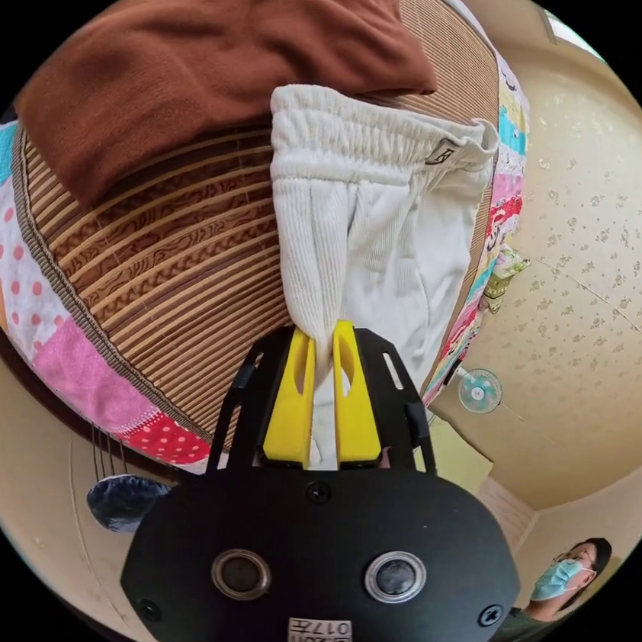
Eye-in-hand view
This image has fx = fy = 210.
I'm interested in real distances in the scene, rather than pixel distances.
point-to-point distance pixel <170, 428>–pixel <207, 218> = 0.180 metres
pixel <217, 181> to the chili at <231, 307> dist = not in the image
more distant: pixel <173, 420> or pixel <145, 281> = pixel <173, 420>
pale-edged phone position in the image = can't see any pale-edged phone
